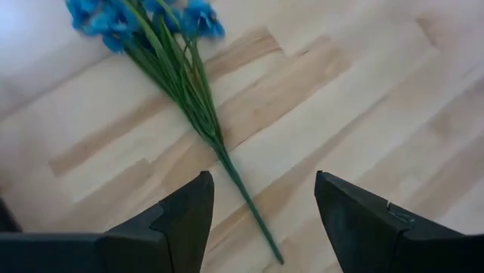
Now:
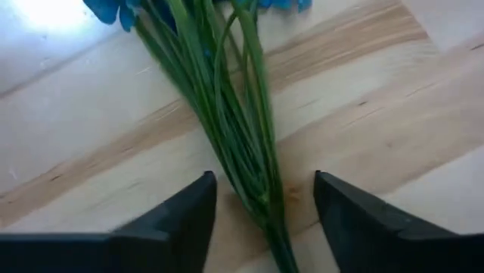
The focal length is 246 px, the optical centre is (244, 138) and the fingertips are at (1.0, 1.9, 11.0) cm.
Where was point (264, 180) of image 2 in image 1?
[211, 125]
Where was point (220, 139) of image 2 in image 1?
[186, 107]
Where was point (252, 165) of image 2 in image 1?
[204, 118]
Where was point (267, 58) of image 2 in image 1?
[205, 65]
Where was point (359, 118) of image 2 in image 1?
[254, 92]
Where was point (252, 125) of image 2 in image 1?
[202, 100]
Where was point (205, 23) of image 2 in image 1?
[170, 50]
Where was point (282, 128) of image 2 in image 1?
[217, 101]
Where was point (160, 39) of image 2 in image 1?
[144, 60]
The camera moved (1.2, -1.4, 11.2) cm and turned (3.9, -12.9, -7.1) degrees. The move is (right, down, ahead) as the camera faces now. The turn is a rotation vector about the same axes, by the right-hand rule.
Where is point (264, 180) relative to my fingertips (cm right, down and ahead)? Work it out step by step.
Match in image 1: (211, 125)
Lens distortion: small
Corrected for the turn = (211, 125) rotated by (-3.9, 12.9, 7.1) degrees = (267, 141)
Disparity in y = 141 − 180 = -39 px
Pixels from centre = 141 − 138 = 3 px
Depth = (focal length × move down − pixels from centre × move ahead) / disparity = (246 × (-1.4) − 3 × 11.2) / (-39) = (-344.4 − 33.6) / (-39) = -378 / (-39) = 9.7 cm
Right of the camera = (x − centre x) × depth / focal length = (264 − 244) × 9.7 / 246 = 0.8 cm
Down from the camera = (y − centre y) × depth / focal length = (180 − 138) × 9.7 / 246 = 1.7 cm
From the fingertips = (right, down, depth) − fingertips = (0.8, 1.7, 9.7) − (1.0, 1.9, 11.0) = (-0.2, -0.2, -1.3) cm
If I closed now, would that point be between the fingertips? yes
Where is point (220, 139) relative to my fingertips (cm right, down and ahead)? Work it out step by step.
Match in image 1: (186, 107)
Lens distortion: small, but there's too little parallax to triangulate reliably
Depth by eye ≈ 10.5 cm
Right of the camera = (x − centre x) × depth / focal length = (220 − 244) × 10.5 / 246 = -1.0 cm
Down from the camera = (y − centre y) × depth / focal length = (139 − 138) × 10.5 / 246 = 0.0 cm
From the fingertips = (right, down, depth) − fingertips = (-1.0, 0.0, 10.5) − (1.0, 1.9, 11.0) = (-2.0, -1.9, -0.5) cm
If I closed now, would that point be between the fingertips? no
